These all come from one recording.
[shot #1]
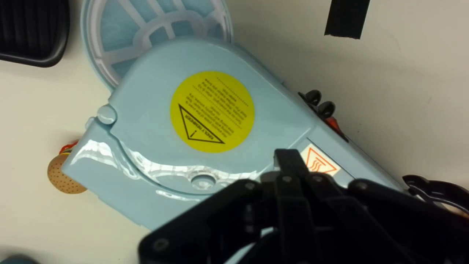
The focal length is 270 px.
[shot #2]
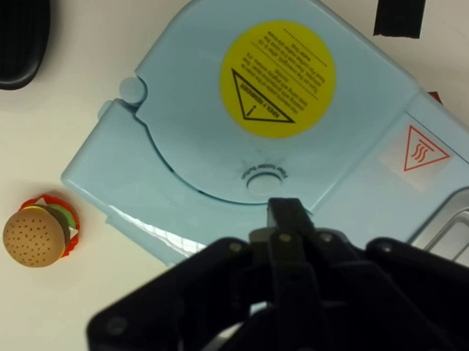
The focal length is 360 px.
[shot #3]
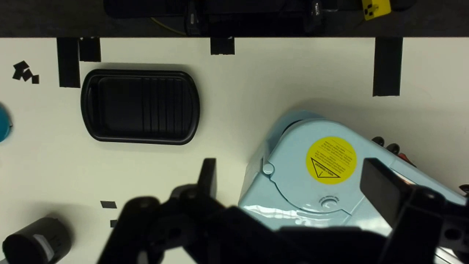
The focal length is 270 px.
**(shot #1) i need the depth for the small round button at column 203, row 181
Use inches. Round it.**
9 inches

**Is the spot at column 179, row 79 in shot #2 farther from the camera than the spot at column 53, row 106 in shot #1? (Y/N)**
N

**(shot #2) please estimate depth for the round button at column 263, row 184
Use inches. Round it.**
9 inches

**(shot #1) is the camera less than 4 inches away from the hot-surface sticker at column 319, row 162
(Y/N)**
N

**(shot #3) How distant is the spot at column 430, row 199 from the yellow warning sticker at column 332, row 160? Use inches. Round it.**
10 inches

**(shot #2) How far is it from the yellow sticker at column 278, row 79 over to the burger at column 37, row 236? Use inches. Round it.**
13 inches

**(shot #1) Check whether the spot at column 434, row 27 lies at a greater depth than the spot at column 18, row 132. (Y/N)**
N

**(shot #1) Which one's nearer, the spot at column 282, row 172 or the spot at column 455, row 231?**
the spot at column 455, row 231

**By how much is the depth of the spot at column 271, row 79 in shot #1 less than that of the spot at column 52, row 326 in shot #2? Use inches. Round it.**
10 inches

